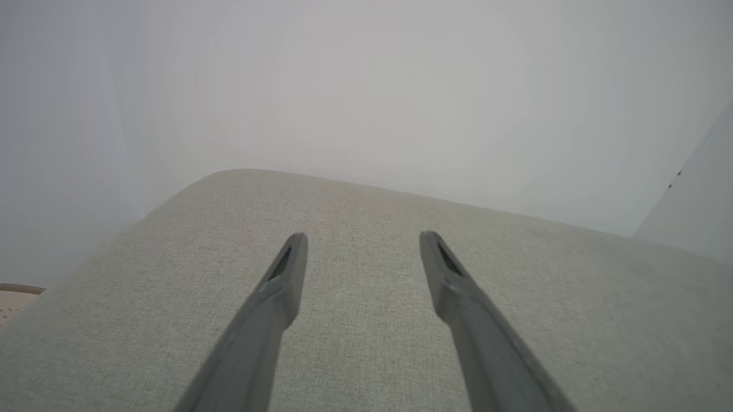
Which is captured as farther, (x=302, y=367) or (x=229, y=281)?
(x=229, y=281)

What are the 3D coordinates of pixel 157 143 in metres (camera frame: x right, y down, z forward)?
(-0.503, -0.122, 0.681)

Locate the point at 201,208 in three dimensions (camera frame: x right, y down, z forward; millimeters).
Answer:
(-226, 21, 392)

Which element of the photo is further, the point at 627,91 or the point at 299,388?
the point at 627,91

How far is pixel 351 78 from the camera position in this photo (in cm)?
59.2

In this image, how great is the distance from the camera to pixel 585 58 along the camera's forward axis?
0.554 meters

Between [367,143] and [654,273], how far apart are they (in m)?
0.544

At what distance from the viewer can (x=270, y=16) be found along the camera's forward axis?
54.5cm

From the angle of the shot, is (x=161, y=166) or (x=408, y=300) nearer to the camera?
(x=408, y=300)

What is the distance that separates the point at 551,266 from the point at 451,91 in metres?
0.393

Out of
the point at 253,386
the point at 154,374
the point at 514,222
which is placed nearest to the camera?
the point at 253,386

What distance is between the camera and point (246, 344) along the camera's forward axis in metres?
0.067

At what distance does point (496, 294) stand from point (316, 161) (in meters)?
0.494

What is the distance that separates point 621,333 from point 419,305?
21.3cm

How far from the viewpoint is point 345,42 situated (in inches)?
22.04

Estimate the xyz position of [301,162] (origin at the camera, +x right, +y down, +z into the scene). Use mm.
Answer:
(-151, -74, 683)

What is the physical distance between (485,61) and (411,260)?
0.458 m

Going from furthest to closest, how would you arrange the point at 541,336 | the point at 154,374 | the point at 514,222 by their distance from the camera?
the point at 514,222, the point at 541,336, the point at 154,374

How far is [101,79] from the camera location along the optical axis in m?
0.623

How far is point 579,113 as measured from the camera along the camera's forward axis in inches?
23.71

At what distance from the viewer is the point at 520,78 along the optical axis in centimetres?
57.7

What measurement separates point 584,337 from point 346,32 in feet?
1.946

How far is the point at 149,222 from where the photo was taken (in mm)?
356
